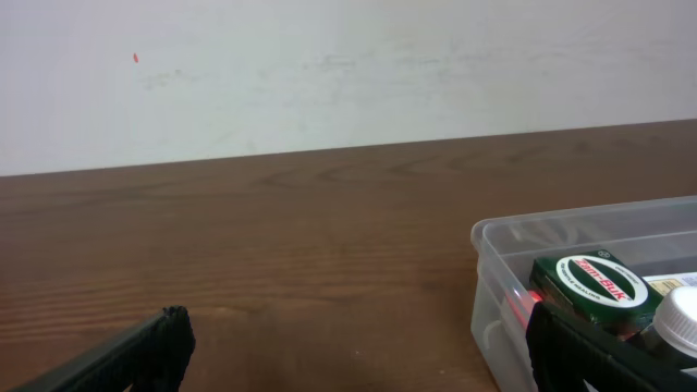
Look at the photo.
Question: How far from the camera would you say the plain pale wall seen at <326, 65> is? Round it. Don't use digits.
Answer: fifty-four centimetres

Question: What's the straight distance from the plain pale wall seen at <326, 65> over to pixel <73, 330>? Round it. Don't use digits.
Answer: forty-four centimetres

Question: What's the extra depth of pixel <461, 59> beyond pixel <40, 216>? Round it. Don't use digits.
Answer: eleven centimetres

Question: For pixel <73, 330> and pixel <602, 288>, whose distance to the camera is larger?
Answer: pixel <73, 330>

